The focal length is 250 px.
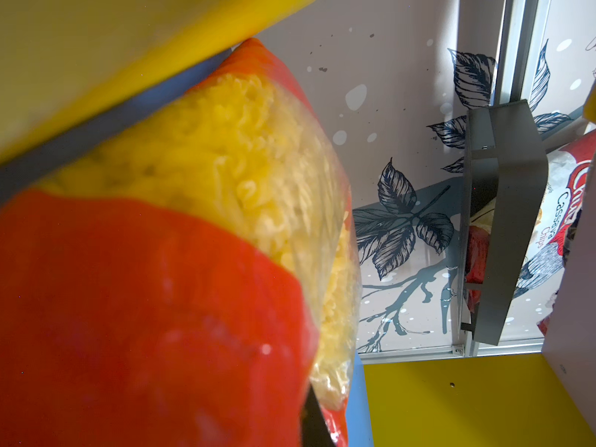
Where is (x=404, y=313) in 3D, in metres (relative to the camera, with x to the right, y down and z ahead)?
(0.310, 0.247, 0.775)

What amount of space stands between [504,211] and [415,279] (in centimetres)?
41.2

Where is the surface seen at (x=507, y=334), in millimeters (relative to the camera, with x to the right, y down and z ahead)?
(625, 311, 820)

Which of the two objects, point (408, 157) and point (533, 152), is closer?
point (533, 152)

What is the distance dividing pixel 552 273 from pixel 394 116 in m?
0.571

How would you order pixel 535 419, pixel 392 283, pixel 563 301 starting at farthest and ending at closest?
pixel 392 283 > pixel 535 419 > pixel 563 301

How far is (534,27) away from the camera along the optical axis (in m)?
0.281

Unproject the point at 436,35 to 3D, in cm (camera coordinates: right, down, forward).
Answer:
(17.3, -22.1, 32.7)

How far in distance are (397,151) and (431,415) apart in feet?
1.238

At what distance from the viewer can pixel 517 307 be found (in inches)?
28.68

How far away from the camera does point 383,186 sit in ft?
1.577

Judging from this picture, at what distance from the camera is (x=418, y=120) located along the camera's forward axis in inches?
15.77

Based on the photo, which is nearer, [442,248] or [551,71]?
[551,71]

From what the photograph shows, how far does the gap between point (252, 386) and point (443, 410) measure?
448 millimetres

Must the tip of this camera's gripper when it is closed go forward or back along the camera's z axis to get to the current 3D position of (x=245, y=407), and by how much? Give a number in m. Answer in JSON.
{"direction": "back", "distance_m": 0.035}

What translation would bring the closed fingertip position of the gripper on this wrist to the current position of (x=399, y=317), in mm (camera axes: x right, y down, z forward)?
(310, 216, 697)

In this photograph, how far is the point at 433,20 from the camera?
31.6 centimetres

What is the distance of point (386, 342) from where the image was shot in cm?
90.2

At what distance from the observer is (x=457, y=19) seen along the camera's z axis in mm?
317

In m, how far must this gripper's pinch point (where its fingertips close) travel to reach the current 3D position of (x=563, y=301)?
0.392

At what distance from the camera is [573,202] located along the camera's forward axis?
405 mm

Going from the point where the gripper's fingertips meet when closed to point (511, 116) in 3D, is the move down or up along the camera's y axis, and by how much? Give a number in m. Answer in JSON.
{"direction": "up", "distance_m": 0.166}

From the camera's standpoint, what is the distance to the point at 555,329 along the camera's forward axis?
35.2 cm

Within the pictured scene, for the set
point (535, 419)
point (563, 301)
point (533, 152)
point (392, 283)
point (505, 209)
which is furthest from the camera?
point (392, 283)

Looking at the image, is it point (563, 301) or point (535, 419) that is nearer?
point (563, 301)

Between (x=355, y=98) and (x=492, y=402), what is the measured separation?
445mm

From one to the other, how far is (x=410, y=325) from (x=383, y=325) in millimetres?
81
